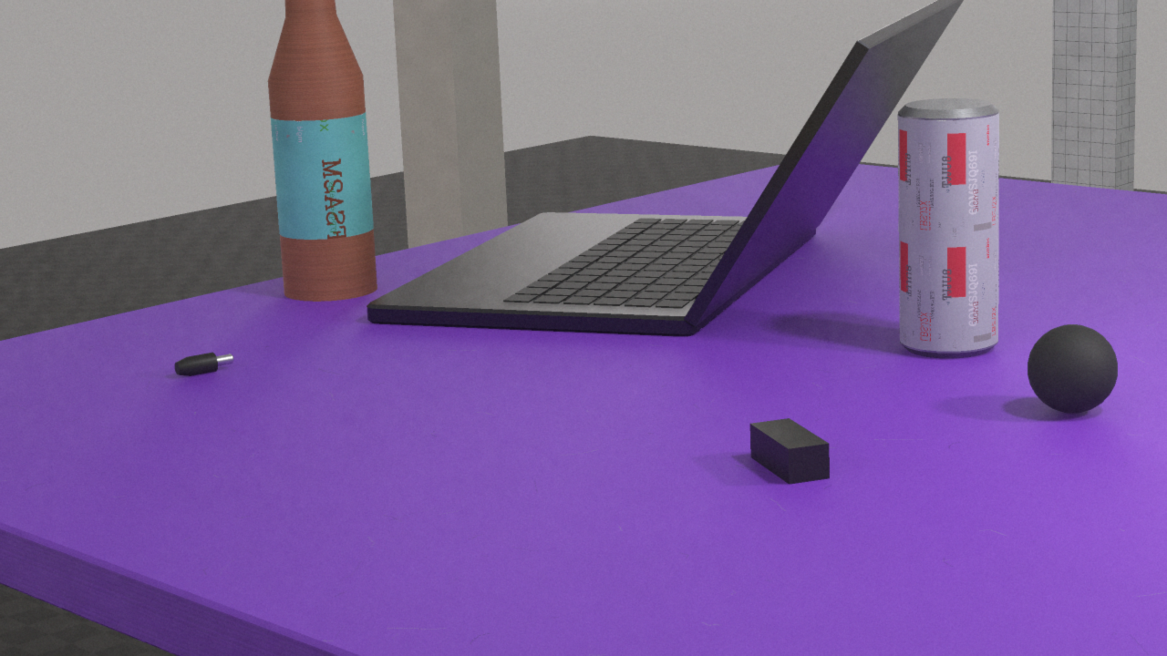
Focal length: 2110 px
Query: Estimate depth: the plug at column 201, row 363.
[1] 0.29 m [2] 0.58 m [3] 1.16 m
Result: [3]
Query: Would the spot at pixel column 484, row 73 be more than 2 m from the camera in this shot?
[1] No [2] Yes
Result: [2]
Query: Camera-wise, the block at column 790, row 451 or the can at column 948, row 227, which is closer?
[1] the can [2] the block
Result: [2]
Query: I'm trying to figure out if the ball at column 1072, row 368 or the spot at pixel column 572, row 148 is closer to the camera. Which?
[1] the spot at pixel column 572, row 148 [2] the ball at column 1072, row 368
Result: [2]
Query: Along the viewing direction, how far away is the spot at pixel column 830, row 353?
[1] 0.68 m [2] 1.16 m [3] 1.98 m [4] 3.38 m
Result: [2]
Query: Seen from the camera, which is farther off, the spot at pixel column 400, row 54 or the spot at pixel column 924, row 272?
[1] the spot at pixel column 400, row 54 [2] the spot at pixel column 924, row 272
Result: [1]
